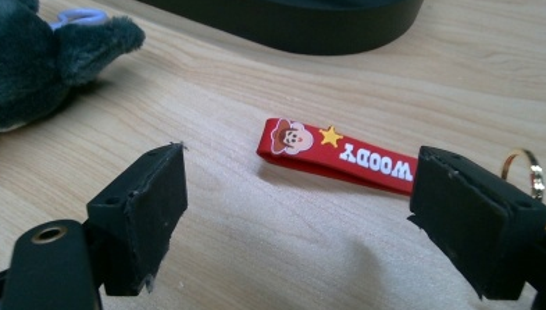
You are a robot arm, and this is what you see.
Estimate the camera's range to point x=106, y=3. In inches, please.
8.1
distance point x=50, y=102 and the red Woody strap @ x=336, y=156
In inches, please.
5.2
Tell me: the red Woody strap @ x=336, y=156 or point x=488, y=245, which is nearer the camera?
point x=488, y=245
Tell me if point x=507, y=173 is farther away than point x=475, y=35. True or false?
false
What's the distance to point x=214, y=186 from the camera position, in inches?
5.1
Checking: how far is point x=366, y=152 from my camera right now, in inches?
5.0
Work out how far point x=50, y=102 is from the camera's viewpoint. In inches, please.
5.5
